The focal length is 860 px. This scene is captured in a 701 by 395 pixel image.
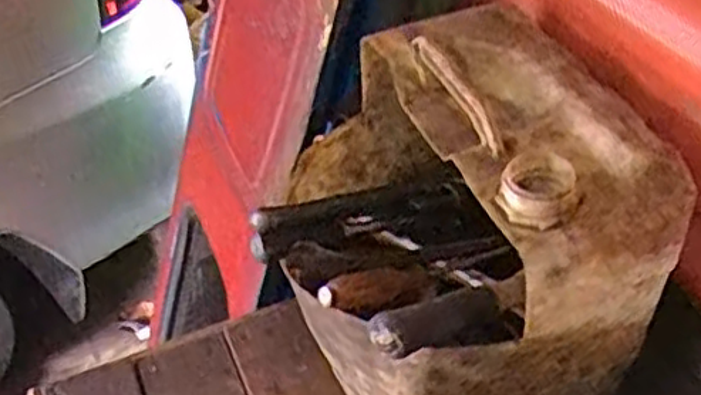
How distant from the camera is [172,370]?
2.803 ft

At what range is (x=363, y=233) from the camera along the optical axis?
0.775m

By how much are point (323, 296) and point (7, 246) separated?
0.920 metres

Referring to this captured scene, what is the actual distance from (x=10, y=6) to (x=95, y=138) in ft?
0.930

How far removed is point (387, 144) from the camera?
2.820 ft

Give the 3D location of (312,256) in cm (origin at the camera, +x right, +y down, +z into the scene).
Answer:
(-3.1, 4.8, 69.2)

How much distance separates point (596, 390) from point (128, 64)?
3.063 feet

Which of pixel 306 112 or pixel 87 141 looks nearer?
pixel 306 112

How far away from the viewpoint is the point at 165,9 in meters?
1.394

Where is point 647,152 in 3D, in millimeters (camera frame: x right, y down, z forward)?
(216, -32, 641)

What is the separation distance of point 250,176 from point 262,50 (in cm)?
14.8

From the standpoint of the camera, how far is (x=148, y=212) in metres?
1.550

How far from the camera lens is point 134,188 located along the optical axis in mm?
1515

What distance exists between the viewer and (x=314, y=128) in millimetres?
880

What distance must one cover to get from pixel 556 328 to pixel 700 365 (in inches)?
9.41

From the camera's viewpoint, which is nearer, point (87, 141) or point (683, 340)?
point (683, 340)

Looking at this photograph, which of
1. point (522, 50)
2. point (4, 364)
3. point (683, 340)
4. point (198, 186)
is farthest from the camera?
point (4, 364)

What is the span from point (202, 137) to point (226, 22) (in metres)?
0.214

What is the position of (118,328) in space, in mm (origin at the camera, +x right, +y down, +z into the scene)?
(-470, 267, 1714)

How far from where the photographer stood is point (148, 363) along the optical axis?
856 millimetres

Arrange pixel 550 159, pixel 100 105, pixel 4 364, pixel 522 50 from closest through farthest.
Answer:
pixel 550 159 < pixel 522 50 < pixel 100 105 < pixel 4 364

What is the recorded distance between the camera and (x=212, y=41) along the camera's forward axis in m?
1.117

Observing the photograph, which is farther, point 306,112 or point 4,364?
point 4,364
